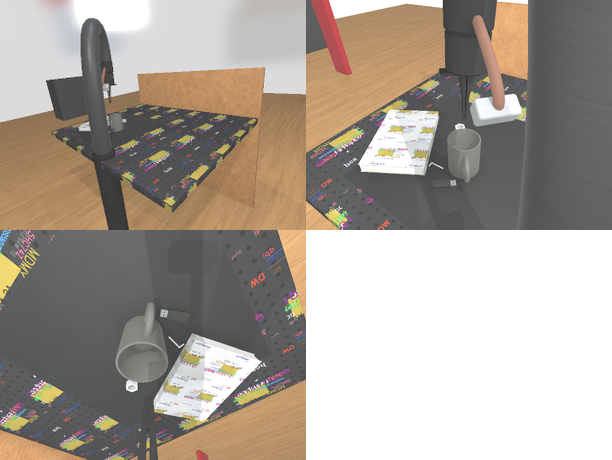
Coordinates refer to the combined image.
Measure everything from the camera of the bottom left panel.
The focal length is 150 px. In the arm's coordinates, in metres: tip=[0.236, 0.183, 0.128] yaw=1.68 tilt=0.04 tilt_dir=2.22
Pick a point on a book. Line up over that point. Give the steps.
Book: at (202, 378)
Where the gripper would land: (147, 322)
Error right in the picture ≈ 0.118 m
Error up in the picture ≈ -0.120 m
Picture right, in the arm's axes = (cos(yaw), sin(yaw)) = (cos(1.68), sin(1.68)) = (-0.109, 0.994)
Picture up, in the arm's axes = (-sin(yaw), cos(yaw)) = (-0.994, -0.109)
Move = error right · picture right + error up · picture up = 0.118 · (-0.109, 0.994) + (-0.120) · (-0.994, -0.109) = (0.106, 0.130) m
Goal = tip + move = (0.236, 0.183) + (0.106, 0.130) = (0.342, 0.313) m
Distance to move = √(0.106² + 0.130²) = 0.168 m
Already lined up (within 0.02 m)? 0.168 ≥ 0.02, so no
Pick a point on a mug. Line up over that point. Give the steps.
Mug: at (142, 355)
Where the gripper would land: (147, 322)
Error right in the picture ≈ -0.009 m
Error up in the picture ≈ -0.058 m
Picture right, in the arm's axes = (cos(yaw), sin(yaw)) = (cos(1.68), sin(1.68)) = (-0.109, 0.994)
Picture up, in the arm's axes = (-sin(yaw), cos(yaw)) = (-0.994, -0.109)
Move = error right · picture right + error up · picture up = -0.009 · (-0.109, 0.994) + (-0.058) · (-0.994, -0.109) = (0.059, -0.003) m
Goal = tip + move = (0.236, 0.183) + (0.059, -0.003) = (0.295, 0.180) m
Distance to move = √(0.059² + (-0.003)²) = 0.059 m
Already lined up (within 0.02 m)? 0.059 ≥ 0.02, so no
